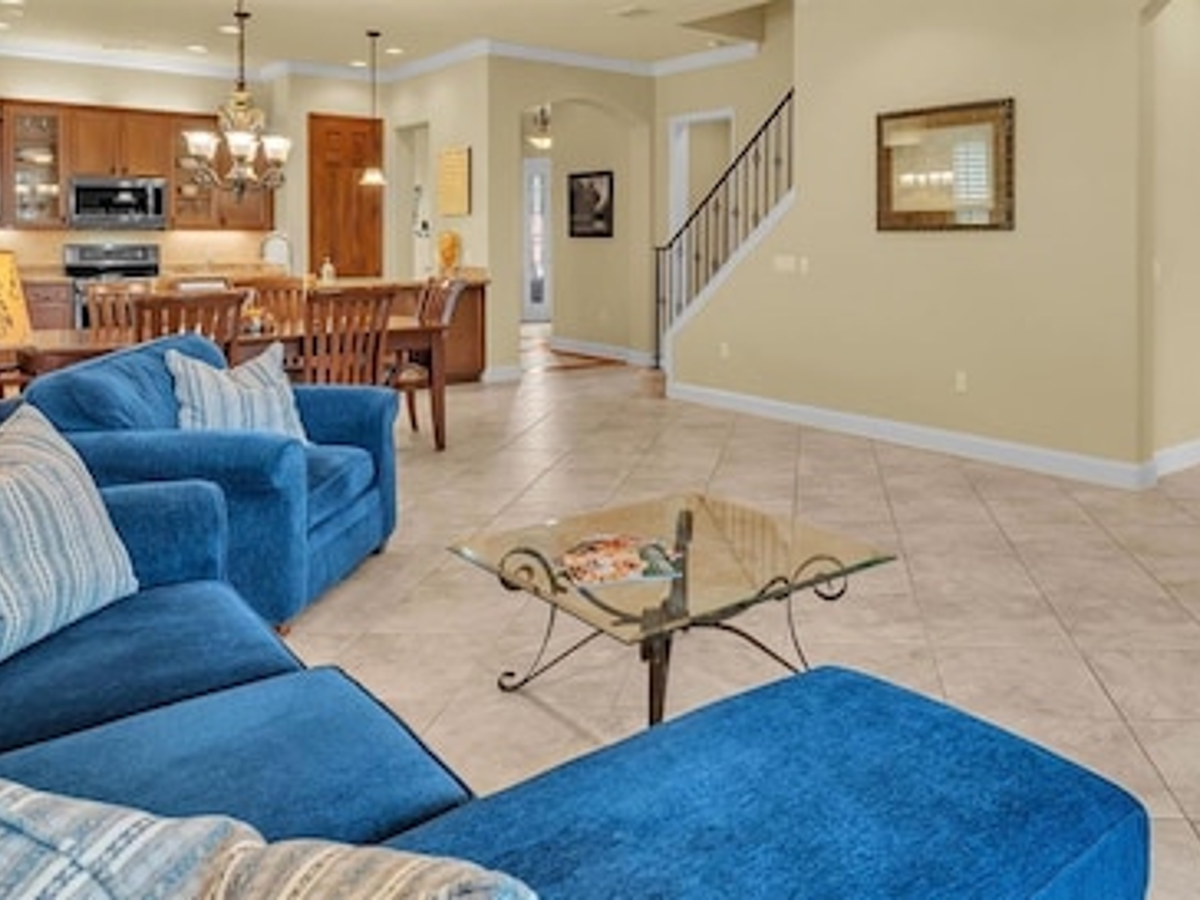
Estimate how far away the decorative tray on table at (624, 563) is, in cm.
296.1
